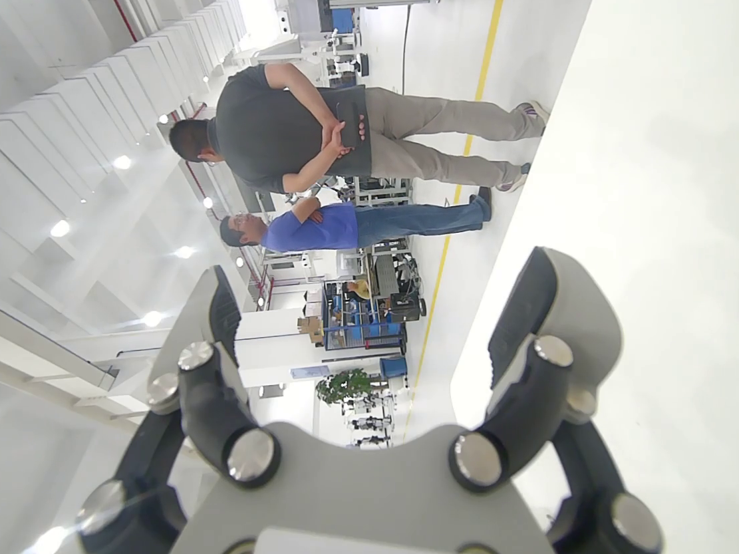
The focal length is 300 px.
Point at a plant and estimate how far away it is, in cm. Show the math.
Location: (352, 382)
Edges: (316, 394), (369, 377)
Apparent size = √((369 - 316)² + (394 - 377)²) = 56 px
True size ≈ 111.5 cm
Depth = focal length × true size / apparent size = 300 × 111.5 / 56 = 597.3 cm
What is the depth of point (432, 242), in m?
3.46
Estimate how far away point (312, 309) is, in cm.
549.3
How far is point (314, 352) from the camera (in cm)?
543.6
